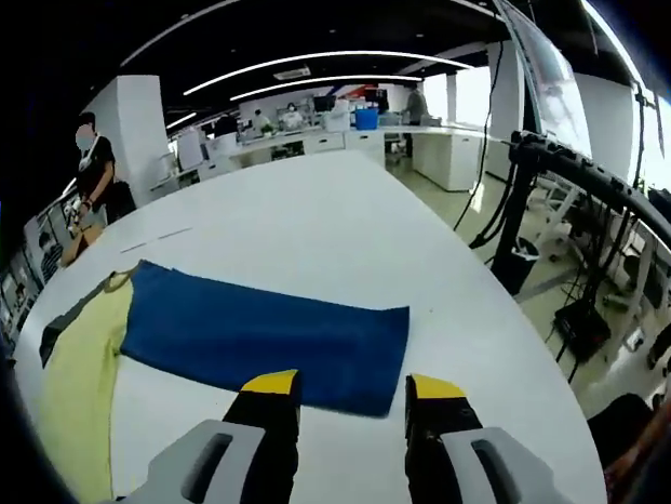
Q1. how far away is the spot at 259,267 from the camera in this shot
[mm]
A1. It's roughly 259 mm from the lens.

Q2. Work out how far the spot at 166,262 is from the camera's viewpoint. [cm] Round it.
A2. It's about 32 cm away.

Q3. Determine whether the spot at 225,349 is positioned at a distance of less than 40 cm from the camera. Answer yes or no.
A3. yes

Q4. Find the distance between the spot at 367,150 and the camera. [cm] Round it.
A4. Roughly 215 cm from the viewpoint.

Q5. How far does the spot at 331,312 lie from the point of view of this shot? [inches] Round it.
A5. 7 in from the camera.

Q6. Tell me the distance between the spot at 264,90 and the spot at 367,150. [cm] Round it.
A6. Roughly 467 cm in a straight line.

